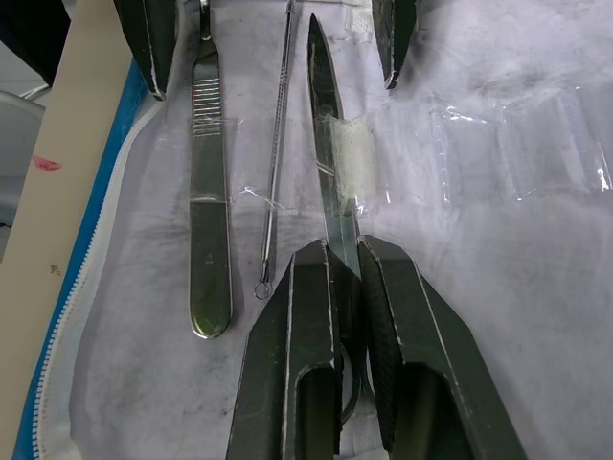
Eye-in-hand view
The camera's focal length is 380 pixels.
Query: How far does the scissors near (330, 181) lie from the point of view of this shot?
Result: About 0.106 meters from the camera.
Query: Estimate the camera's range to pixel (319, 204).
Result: The depth is 0.104 meters.
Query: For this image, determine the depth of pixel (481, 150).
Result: About 0.105 meters from the camera.
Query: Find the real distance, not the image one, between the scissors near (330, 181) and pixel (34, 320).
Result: 0.084 meters
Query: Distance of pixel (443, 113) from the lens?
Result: Roughly 0.109 meters from the viewpoint.
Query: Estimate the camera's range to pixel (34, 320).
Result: I'd estimate 0.091 meters.
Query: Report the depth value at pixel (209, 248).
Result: I'd estimate 0.098 meters.
